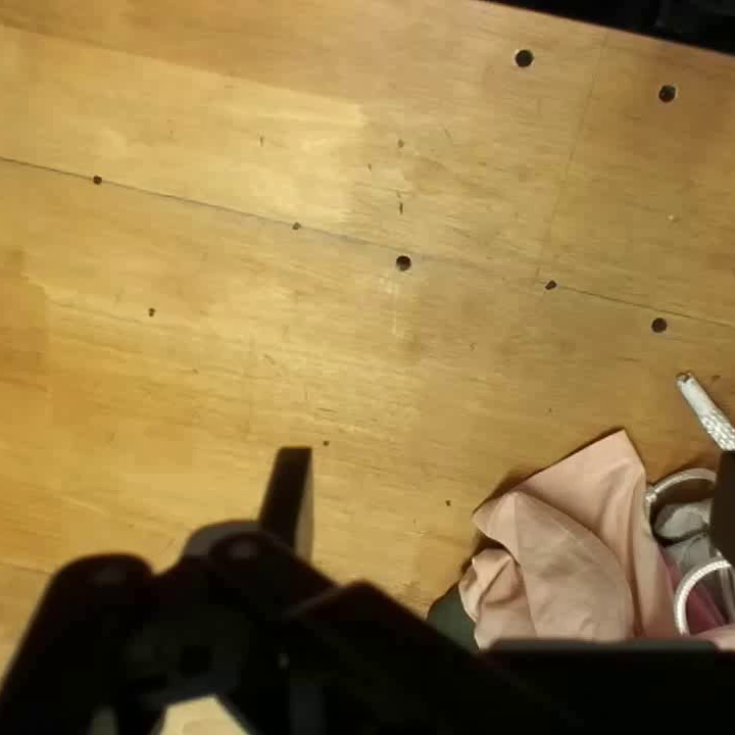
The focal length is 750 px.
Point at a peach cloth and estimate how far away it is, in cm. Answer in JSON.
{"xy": [573, 583], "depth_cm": 42.8}
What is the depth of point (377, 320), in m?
0.479
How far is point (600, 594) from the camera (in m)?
0.416
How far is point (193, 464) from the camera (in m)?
0.531
